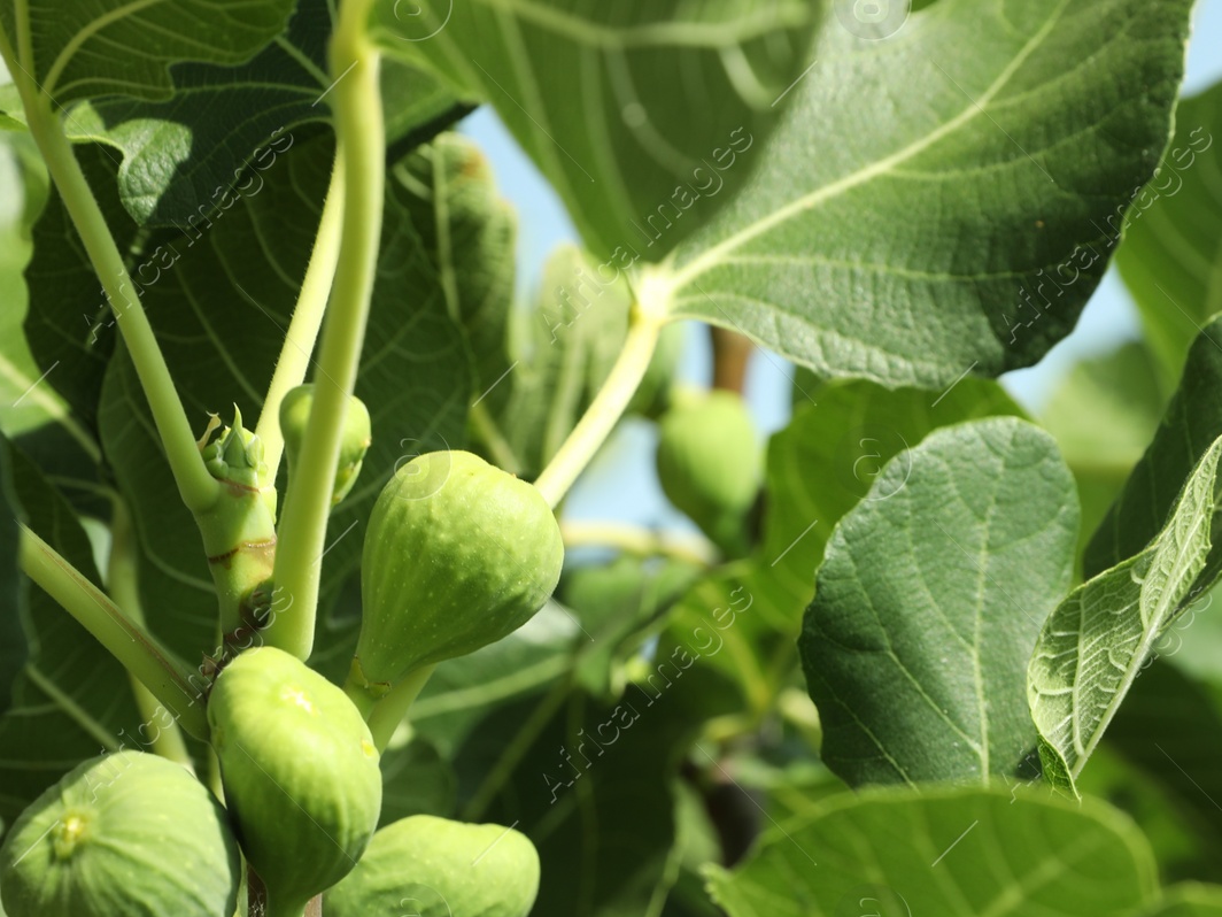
is the unripe green fig at (294, 788) nearer to camera compared to the leaf petiole at (609, 397) -> Yes.
Distance of pixel (218, 330) from the lens? -> 48.2cm.
Is it more than 26cm from the camera to pixel (960, 141)? -> Yes.
What's the camera depth reading for pixel (1003, 79)? -> 47.6cm.
Now find how far the unripe green fig at (294, 788) is from the leaf petiole at (609, 397). -> 11.7cm.
Camera distance of pixel (190, 174)? -> 44.5cm.
